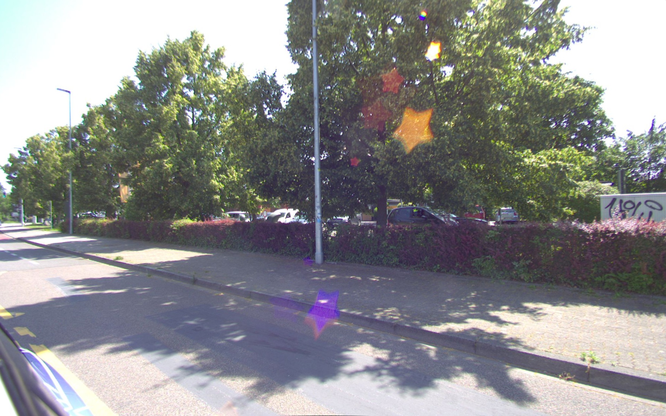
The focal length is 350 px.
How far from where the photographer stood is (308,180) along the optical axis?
1059cm

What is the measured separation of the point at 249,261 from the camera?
9859 mm

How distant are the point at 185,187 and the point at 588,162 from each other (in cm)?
1789

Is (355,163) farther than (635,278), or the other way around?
(355,163)

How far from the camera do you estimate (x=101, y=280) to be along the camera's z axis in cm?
829

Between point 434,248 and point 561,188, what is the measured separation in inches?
143

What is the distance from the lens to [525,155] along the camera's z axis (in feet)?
31.0

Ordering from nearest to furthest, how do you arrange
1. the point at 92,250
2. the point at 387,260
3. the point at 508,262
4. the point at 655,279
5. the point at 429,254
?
the point at 655,279
the point at 508,262
the point at 429,254
the point at 387,260
the point at 92,250

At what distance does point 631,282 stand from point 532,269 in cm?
134

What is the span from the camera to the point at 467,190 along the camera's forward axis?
7.27 metres

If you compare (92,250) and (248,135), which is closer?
(248,135)

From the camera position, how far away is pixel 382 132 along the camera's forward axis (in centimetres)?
1116

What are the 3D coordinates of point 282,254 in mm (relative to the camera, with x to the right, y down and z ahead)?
(-1370, 1382, 10360)

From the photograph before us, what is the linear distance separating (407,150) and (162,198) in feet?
54.4

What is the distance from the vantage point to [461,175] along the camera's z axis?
7232 millimetres

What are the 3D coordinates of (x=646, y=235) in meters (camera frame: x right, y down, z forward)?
(4.87, 0.43, 5.29)

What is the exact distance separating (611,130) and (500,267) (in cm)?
1529

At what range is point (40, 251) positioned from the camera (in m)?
15.9

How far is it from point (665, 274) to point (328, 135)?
7.91 meters

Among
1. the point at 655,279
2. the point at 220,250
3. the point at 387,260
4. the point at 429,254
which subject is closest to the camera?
the point at 655,279

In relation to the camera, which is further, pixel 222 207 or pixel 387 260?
pixel 222 207

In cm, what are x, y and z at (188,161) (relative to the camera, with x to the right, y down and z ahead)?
(-672, -212, 1664)

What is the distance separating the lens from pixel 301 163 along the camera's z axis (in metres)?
9.81
